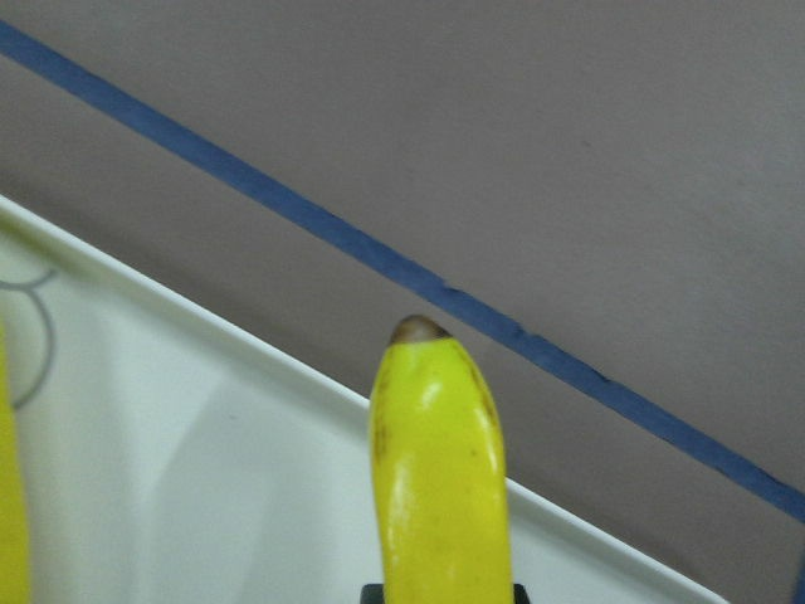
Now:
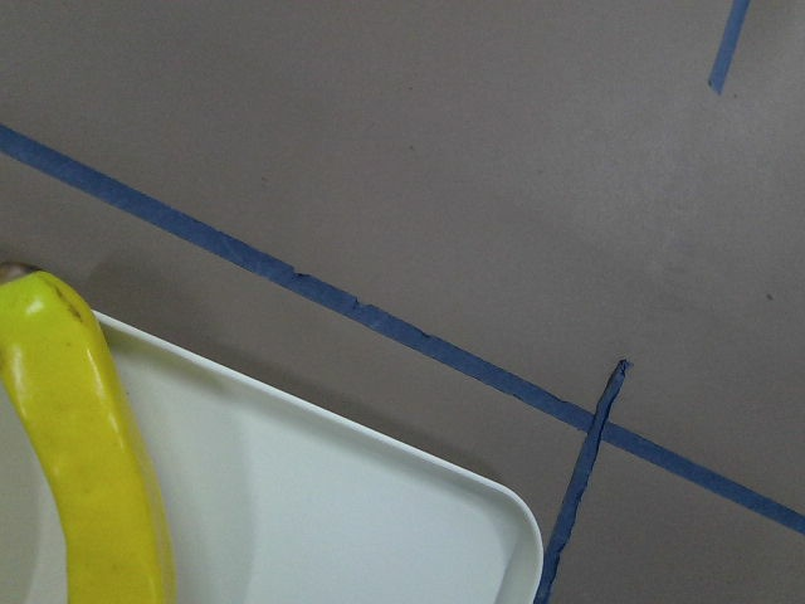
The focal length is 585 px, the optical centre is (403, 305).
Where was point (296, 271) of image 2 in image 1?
[446, 284]
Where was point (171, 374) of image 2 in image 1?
[288, 405]
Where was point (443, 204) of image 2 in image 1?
[630, 214]
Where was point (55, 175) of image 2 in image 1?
[172, 150]
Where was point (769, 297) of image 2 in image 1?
out of view
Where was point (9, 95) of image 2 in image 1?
[128, 54]
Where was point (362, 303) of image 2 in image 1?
[527, 332]
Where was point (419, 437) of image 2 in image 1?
[594, 515]
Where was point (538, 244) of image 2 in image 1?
[748, 273]
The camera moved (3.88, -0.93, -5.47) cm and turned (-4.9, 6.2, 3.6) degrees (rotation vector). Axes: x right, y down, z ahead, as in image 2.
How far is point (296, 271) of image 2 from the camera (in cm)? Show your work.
Same point in image 1: (446, 284)
Lens distortion: small
Corrected for the turn = (446, 284) rotated by (4.9, -6.2, -3.6) degrees = (380, 233)
Shift in x = 380 - 296 = 84 px
Pixels from centre = 380 - 403 = -23 px
Depth = (focal length * move right - pixels from centre * move ahead) / shift = (585 * 3.88 - (-23) * (-5.47)) / 84 = (2269.8 - 125.81) / 84 = 2143.99 / 84 = 25.5 cm
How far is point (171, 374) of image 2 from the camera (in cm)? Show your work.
Same point in image 1: (288, 405)
Lens distortion: small
Corrected for the turn = (288, 405) rotated by (4.9, -6.2, -3.6) degrees = (227, 365)
Shift in x = 227 - 171 = 56 px
Pixels from centre = 227 - 403 = -176 px
Depth = (focal length * move right - pixels from centre * move ahead) / shift = (585 * 3.88 - (-176) * (-5.47)) / 56 = (2269.8 - 962.72) / 56 = 1307.08 / 56 = 23.3 cm
